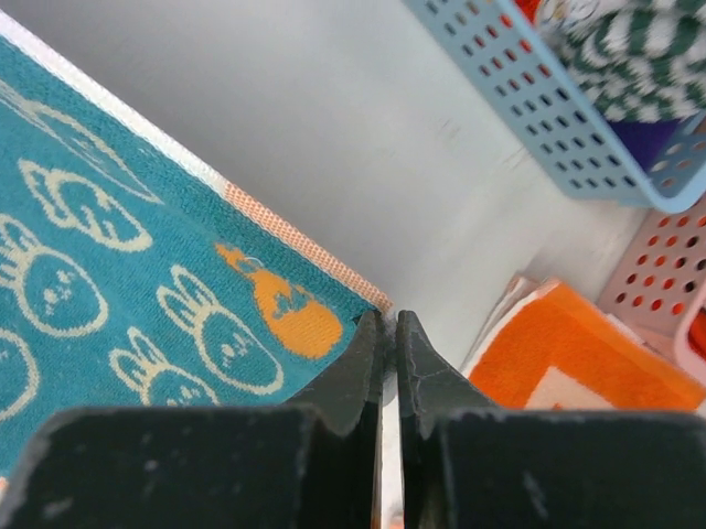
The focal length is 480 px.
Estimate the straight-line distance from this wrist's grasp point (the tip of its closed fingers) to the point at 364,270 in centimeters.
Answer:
13.6

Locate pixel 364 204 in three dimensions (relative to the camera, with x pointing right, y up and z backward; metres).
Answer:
(0.008, 0.035, -0.281)

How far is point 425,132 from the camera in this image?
284mm

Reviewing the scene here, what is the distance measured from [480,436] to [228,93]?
0.861 ft

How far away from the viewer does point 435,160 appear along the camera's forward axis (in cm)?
28.7

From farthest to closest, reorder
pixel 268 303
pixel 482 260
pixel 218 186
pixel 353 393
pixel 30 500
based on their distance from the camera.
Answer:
1. pixel 482 260
2. pixel 268 303
3. pixel 218 186
4. pixel 353 393
5. pixel 30 500

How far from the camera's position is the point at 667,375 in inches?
11.84

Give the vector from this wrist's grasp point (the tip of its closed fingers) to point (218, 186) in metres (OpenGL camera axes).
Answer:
(-0.052, 0.041, 0.001)

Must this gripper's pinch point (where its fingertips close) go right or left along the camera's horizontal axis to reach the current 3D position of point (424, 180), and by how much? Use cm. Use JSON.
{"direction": "right", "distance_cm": 3.2}

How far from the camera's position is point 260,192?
269 mm

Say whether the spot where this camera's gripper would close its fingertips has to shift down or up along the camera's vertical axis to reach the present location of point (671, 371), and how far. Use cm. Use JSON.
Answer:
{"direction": "down", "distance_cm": 5.5}

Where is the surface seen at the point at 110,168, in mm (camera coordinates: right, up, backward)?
(-81, 33, -169)

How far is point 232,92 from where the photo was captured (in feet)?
0.859

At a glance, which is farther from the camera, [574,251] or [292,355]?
[574,251]

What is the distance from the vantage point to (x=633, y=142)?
0.862 ft

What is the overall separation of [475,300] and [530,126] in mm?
111

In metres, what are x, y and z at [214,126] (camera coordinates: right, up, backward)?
(-0.073, 0.074, -0.262)

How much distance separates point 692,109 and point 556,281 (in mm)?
116

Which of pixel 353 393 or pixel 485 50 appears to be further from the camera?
pixel 485 50

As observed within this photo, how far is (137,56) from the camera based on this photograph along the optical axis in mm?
252

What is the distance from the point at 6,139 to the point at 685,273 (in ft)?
1.070

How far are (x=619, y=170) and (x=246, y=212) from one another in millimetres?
192

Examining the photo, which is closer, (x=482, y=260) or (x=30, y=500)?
(x=30, y=500)

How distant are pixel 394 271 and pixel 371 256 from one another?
1.7 cm

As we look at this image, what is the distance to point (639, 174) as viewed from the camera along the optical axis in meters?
0.222

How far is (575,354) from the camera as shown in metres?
0.304

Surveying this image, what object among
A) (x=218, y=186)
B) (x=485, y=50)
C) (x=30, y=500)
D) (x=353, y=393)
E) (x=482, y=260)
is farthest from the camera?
(x=482, y=260)
